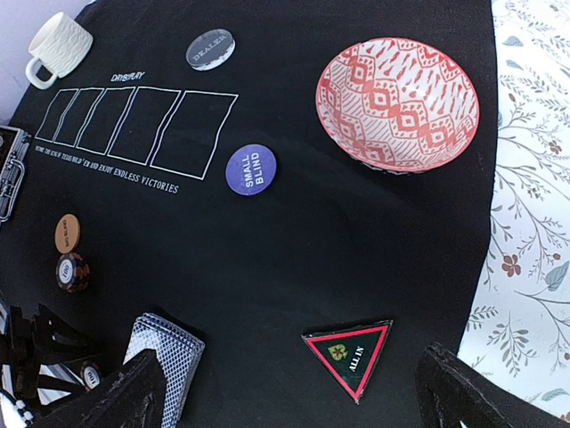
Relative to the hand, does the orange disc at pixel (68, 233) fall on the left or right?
left
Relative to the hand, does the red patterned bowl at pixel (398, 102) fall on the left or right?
right
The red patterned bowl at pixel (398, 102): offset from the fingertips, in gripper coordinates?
right 3.7 inches; up 2.8 inches; forward 7.5 inches
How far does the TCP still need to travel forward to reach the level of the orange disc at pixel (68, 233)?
7.8 inches
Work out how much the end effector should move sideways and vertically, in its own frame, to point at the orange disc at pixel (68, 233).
left 10.3 inches; down 2.5 inches
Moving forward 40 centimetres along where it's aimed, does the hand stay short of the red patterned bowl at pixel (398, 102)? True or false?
false
